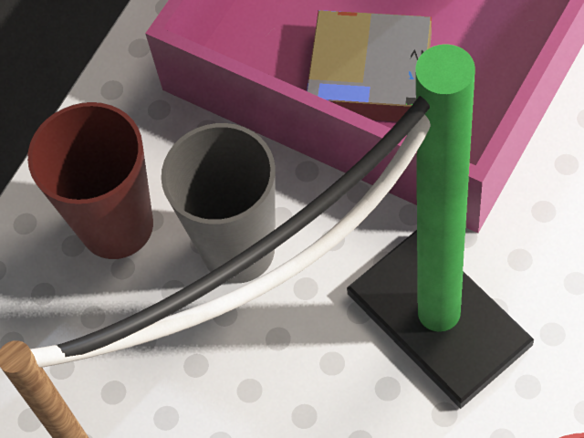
how far between the point at [305, 42] and the box at [368, 61]
(Unit: inches)
2.5 inches

how far between the point at [317, 154] and the cup at [223, 189]
(Unit: inches)
3.3 inches

how far between the point at [453, 25] and the point at [488, 322]
(Unit: inches)
9.7 inches

how far between the point at [105, 224] and the point at [530, 36]
(Unit: inches)
13.7 inches

